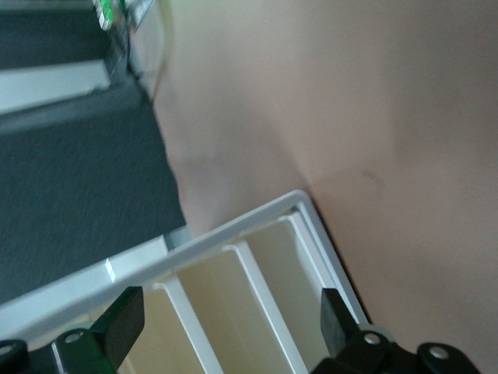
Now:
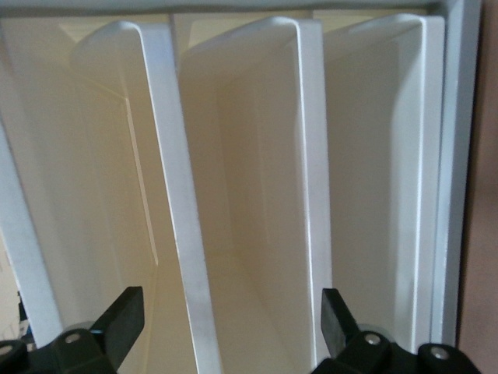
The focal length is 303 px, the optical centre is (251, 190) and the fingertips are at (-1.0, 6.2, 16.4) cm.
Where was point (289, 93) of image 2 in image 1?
[241, 275]
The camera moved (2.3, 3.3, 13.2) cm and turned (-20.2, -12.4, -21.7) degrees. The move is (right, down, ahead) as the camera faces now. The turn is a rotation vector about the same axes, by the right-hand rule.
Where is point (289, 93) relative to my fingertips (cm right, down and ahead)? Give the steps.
Same point in image 1: (241, 275)
Lens distortion: small
Without the rotation = (241, 275) rotated by (20.2, 12.4, 21.7) degrees = (295, 171)
Shift in y = 171 − 93 = 78 px
Pixels from centre = 171 − 190 = -19 px
Depth = (focal length × move down − pixels from centre × move ahead) ÷ shift = (303 × 3.3 − (-19) × 13.2) ÷ 78 = (999.9 − (-250.8)) ÷ 78 = 1250.7 ÷ 78 = 16.0 cm
Right of the camera = (x − centre x) × depth ÷ focal length = (289 − 251) × 16.0 ÷ 303 = 2.0 cm
Down from the camera = (y − centre y) × depth ÷ focal length = (93 − 190) × 16.0 ÷ 303 = -5.1 cm
Offset = (right, down, depth) − fingertips = (2.0, -5.1, 16.0) − (-1.0, 6.2, 16.4) = (3.0, -11.3, -0.4) cm
Would the fingertips close on that exact spot? no
